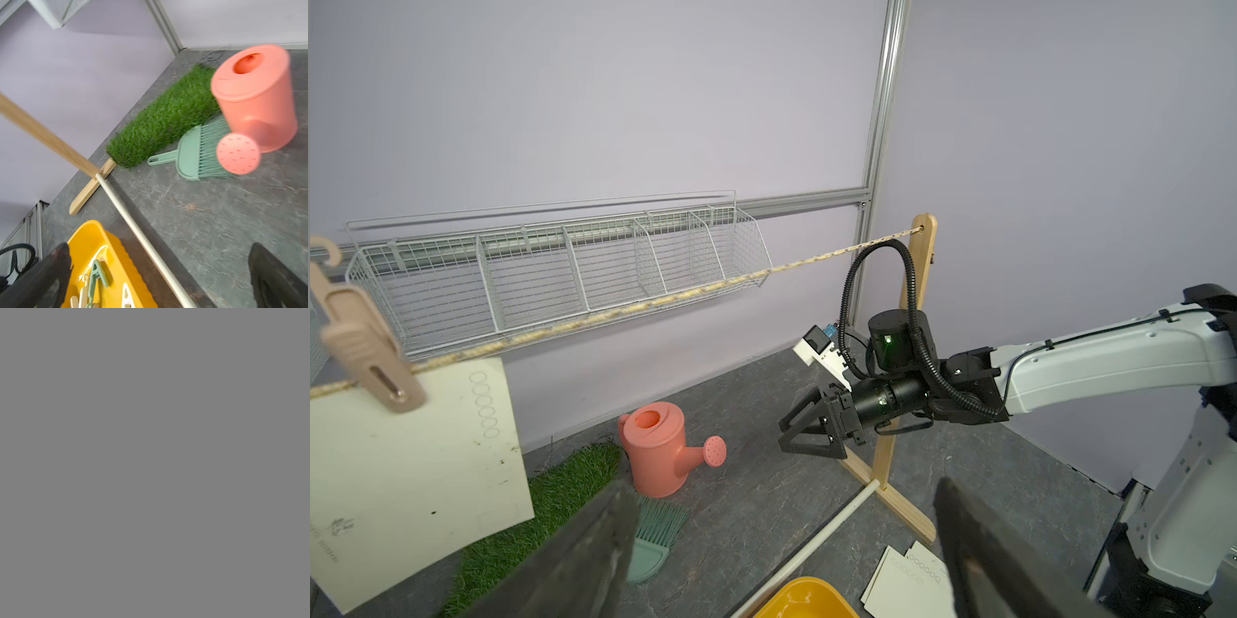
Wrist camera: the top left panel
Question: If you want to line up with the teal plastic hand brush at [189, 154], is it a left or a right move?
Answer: Right.

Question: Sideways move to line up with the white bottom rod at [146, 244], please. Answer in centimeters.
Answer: 2.0 cm left, roughly.

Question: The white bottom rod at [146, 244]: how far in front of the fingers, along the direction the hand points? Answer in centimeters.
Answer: 14.2 cm along the approach axis.

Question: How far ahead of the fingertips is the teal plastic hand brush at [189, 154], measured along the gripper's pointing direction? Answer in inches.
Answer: 10.4 in ahead.

